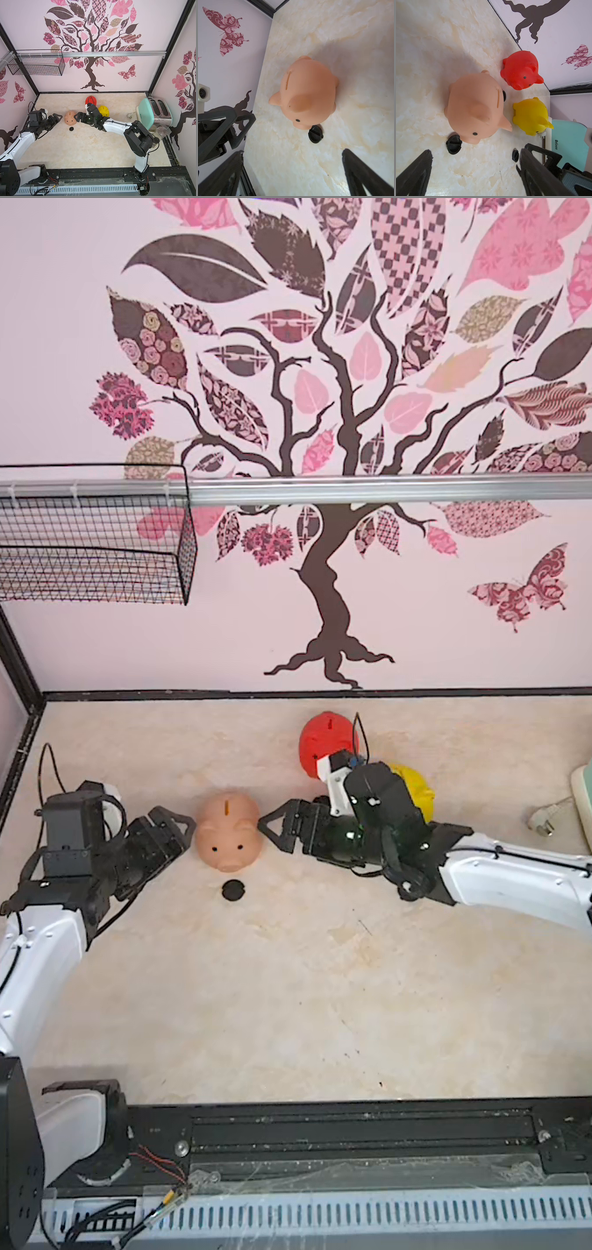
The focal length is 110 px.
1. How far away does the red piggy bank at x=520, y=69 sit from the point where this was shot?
33.2 cm
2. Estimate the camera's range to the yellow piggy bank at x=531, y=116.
38.2 cm
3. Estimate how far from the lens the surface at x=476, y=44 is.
29.6 cm
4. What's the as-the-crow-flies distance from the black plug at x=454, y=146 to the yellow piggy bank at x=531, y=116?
26.0 cm
